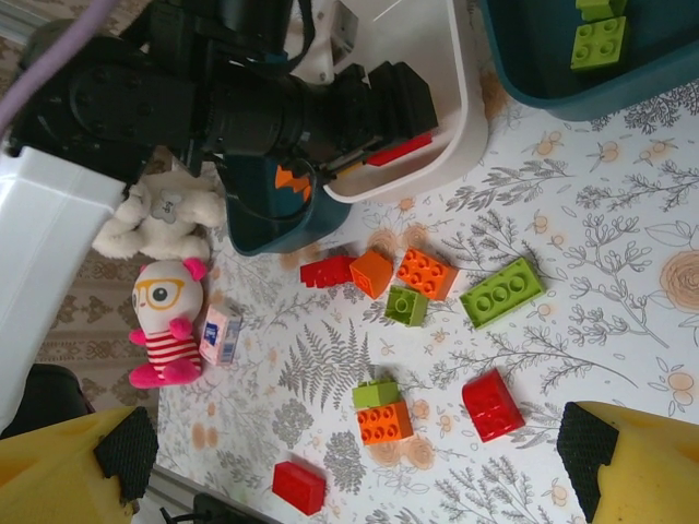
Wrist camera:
1. From the camera's view, which side of the green brick near (x=508, y=289), left or right, is nearer to the gripper?
(A) left
(B) right
(A) left
2. Which would a vertical shutter slit moving right-to-left across the frame expose last, the light green lego near (x=601, y=40) or the orange lego near (x=421, y=272)?
(A) the light green lego
(B) the orange lego
(B) the orange lego
3. If the gripper moved right, as seen from its wrist camera, would that carry it toward the light green lego near (x=601, y=40)?
(A) yes
(B) no
(A) yes
